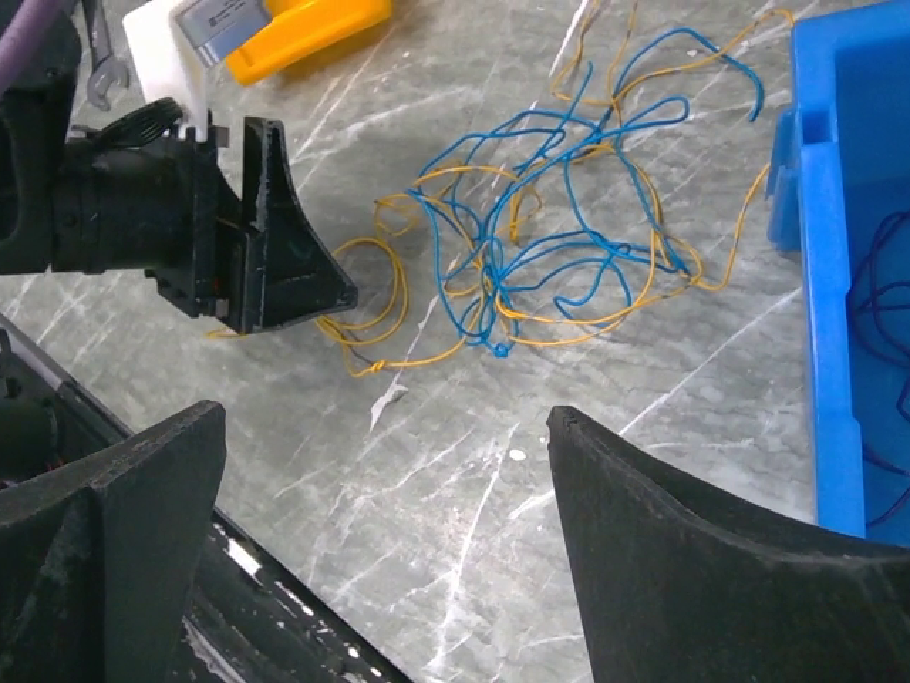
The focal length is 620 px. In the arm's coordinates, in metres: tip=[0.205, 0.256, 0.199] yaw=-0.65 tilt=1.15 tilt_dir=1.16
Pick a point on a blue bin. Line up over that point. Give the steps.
Blue bin: at (887, 128)
Where the gripper would land: (574, 446)
Gap right in the picture ≈ 0.136 m
Gap up in the picture ≈ 0.108 m
Picture right, in the arm's axes = (cos(yaw), sin(yaw)) = (cos(-0.65), sin(-0.65)) = (0.796, -0.605)
Picture up, in the arm's axes = (-sin(yaw), cos(yaw)) = (0.605, 0.796)
Move = gap right × picture right + gap up × picture up = 0.136 × (0.796, -0.605) + 0.108 × (0.605, 0.796) = (0.174, 0.004) m
Goal = tip + move = (0.205, 0.256) + (0.174, 0.004) = (0.379, 0.260) m
Distance to move = √(0.174² + 0.004²) = 0.174 m
Already lined up (within 0.02 m)? 0.174 ≥ 0.02, so no
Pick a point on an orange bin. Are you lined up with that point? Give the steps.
Orange bin: at (293, 39)
Where the gripper would land: (574, 446)
Gap right in the picture ≈ -0.153 m
Gap up in the picture ≈ 0.263 m
Picture right, in the arm's axes = (cos(yaw), sin(yaw)) = (cos(-0.65), sin(-0.65)) = (0.796, -0.605)
Picture up, in the arm's axes = (-sin(yaw), cos(yaw)) = (0.605, 0.796)
Move = gap right × picture right + gap up × picture up = -0.153 × (0.796, -0.605) + 0.263 × (0.605, 0.796) = (0.037, 0.302) m
Goal = tip + move = (0.205, 0.256) + (0.037, 0.302) = (0.242, 0.558) m
Distance to move = √(0.037² + 0.302²) = 0.304 m
Lined up (within 0.02 m)? 0.304 ≥ 0.02, so no
